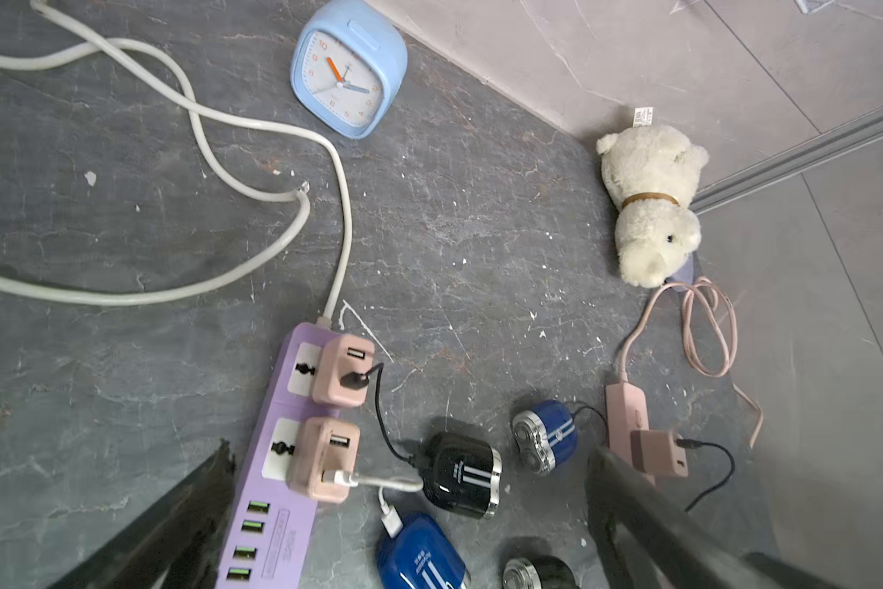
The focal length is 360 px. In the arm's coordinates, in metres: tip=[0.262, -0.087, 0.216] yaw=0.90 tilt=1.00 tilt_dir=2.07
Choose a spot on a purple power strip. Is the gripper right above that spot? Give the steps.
Purple power strip: at (265, 521)
Spot straight below the gripper: (271, 456)
Gap right in the picture ≈ 0.001 m
Gap up in the picture ≈ -0.032 m
Picture right, in the arm's axes = (cos(yaw), sin(yaw)) = (cos(0.90), sin(0.90)) = (0.622, 0.783)
Picture up, in the arm's axes = (-sin(yaw), cos(yaw)) = (-0.783, 0.622)
Move = gap right * picture right + gap up * picture up = 0.001 * (0.622, 0.783) + (-0.032) * (-0.783, 0.622) = (0.026, -0.019) m
New position = tip + move = (0.262, -0.087) + (0.026, -0.019) = (0.288, -0.106) m
Length of the move = sqrt(0.026^2 + (-0.019)^2) = 0.032 m
Lined up (within 0.02 m)? 0.032 >= 0.02, so no
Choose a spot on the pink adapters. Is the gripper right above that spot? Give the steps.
Pink adapters: at (323, 460)
Spot straight below the gripper: (271, 456)
Gap right in the picture ≈ 0.019 m
Gap up in the picture ≈ 0.000 m
Picture right, in the arm's axes = (cos(yaw), sin(yaw)) = (cos(0.90), sin(0.90)) = (0.622, 0.783)
Picture up, in the arm's axes = (-sin(yaw), cos(yaw)) = (-0.783, 0.622)
Move = gap right * picture right + gap up * picture up = 0.019 * (0.622, 0.783) + 0.000 * (-0.783, 0.622) = (0.012, 0.015) m
New position = tip + move = (0.262, -0.087) + (0.012, 0.015) = (0.274, -0.072) m
Length of the move = sqrt(0.012^2 + 0.015^2) = 0.019 m
Lined up (within 0.02 m)? 0.019 < 0.02, so yes
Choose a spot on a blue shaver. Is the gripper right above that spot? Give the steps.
Blue shaver: at (421, 559)
Spot straight below the gripper: (271, 456)
Gap right in the picture ≈ 0.112 m
Gap up in the picture ≈ -0.064 m
Picture right, in the arm's axes = (cos(yaw), sin(yaw)) = (cos(0.90), sin(0.90)) = (0.622, 0.783)
Picture up, in the arm's axes = (-sin(yaw), cos(yaw)) = (-0.783, 0.622)
Move = gap right * picture right + gap up * picture up = 0.112 * (0.622, 0.783) + (-0.064) * (-0.783, 0.622) = (0.120, 0.048) m
New position = tip + move = (0.262, -0.087) + (0.120, 0.048) = (0.382, -0.039) m
Length of the move = sqrt(0.120^2 + 0.048^2) = 0.129 m
Lined up (within 0.02 m)? 0.129 >= 0.02, so no
